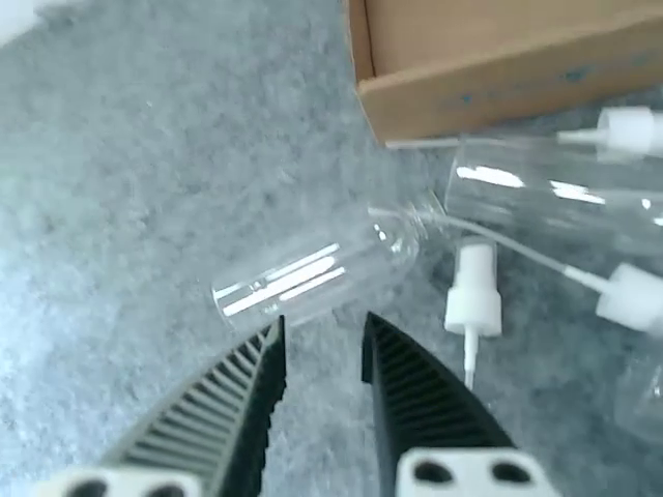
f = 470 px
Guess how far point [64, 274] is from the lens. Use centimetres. 31.6 cm.
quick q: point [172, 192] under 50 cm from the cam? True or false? True.
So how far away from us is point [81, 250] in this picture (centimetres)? 31.9 cm.
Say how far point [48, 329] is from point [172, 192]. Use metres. 0.121 m.
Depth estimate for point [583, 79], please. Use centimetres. 21.4 cm.
